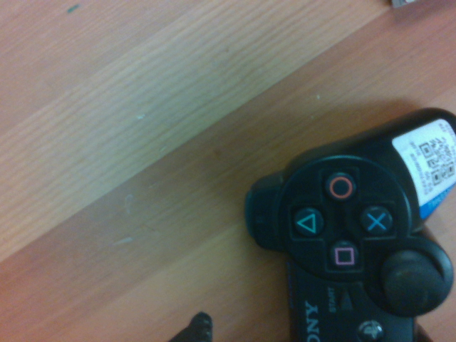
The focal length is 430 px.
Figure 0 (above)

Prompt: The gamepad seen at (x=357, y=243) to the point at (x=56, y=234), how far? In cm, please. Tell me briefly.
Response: approx 11.6 centimeters

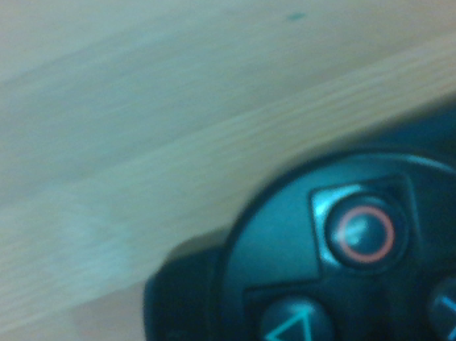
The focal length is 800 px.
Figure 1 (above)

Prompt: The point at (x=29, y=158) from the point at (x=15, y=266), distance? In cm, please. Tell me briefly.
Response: Around 3.7 centimeters, point to point.

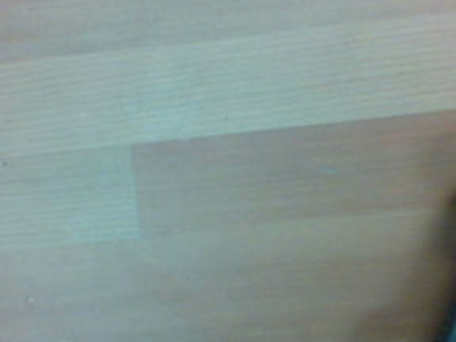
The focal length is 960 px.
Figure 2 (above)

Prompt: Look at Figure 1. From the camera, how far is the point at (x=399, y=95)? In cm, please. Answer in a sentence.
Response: I'd say 25.1 centimeters.

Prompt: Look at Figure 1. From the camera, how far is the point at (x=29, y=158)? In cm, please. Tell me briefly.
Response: 25.7 centimeters.

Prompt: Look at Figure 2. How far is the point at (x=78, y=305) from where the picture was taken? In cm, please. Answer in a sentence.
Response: That's 44.0 centimeters.

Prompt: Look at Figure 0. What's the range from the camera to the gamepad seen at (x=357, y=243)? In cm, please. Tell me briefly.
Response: 13.5 centimeters, roughly.

